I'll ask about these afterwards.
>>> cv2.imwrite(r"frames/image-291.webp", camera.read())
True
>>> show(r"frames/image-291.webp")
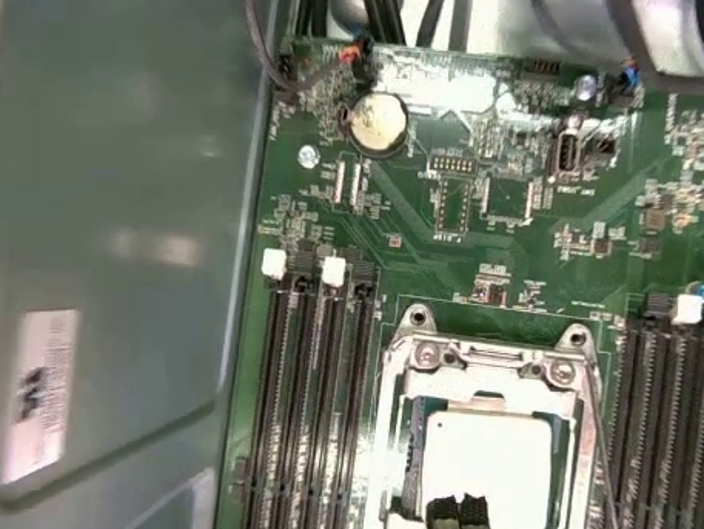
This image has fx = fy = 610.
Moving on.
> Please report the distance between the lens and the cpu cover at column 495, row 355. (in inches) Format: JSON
{"answer_in": 8}
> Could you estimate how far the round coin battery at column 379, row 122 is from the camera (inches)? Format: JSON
{"answer_in": 8}
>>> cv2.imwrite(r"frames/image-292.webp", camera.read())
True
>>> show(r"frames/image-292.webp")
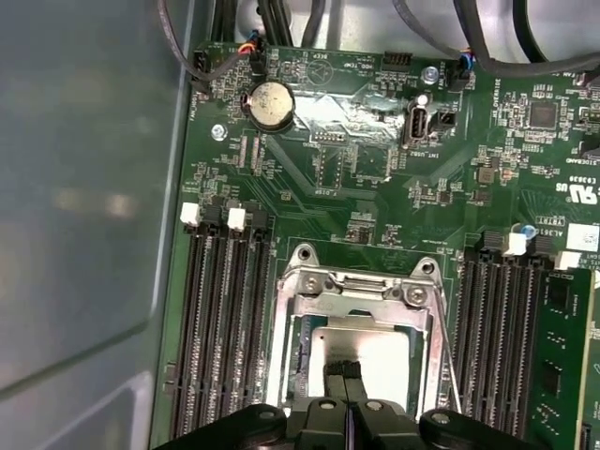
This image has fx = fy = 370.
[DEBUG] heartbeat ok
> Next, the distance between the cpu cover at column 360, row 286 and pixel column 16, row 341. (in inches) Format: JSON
{"answer_in": 5}
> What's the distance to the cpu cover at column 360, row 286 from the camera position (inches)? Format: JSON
{"answer_in": 6}
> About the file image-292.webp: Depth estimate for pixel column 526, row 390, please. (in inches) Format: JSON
{"answer_in": 6}
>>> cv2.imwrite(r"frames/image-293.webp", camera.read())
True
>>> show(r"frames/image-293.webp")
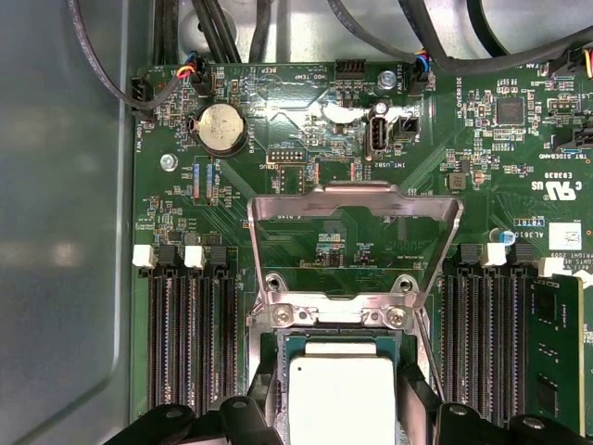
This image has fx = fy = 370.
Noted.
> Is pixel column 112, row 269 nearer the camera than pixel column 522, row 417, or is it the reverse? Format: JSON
{"answer": "pixel column 522, row 417"}
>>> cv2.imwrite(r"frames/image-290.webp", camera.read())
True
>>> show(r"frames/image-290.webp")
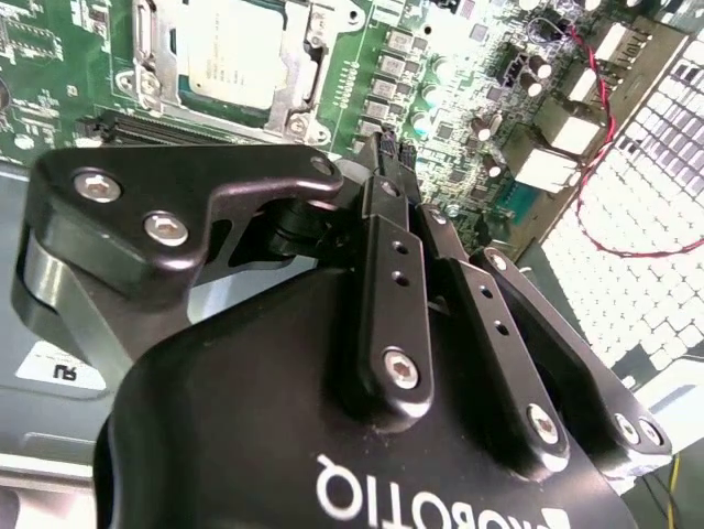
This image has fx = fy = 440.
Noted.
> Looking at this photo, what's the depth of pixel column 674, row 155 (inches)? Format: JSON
{"answer_in": 6}
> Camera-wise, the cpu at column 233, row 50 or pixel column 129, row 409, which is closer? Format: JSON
{"answer": "pixel column 129, row 409"}
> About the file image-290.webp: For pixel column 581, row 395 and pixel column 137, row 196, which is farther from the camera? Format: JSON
{"answer": "pixel column 581, row 395"}
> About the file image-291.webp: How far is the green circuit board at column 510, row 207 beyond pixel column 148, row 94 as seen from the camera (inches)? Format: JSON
{"answer_in": 3}
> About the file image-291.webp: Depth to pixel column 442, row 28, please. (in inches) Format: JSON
{"answer_in": 9}
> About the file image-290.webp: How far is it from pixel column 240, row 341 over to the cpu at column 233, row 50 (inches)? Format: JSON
{"answer_in": 6}
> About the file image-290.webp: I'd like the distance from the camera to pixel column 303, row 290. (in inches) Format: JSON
{"answer_in": 3}
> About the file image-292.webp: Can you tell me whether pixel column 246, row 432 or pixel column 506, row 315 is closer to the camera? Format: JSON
{"answer": "pixel column 246, row 432"}
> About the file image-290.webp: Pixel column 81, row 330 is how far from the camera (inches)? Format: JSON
{"answer_in": 3}
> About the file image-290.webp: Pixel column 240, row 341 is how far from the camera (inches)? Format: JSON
{"answer_in": 3}
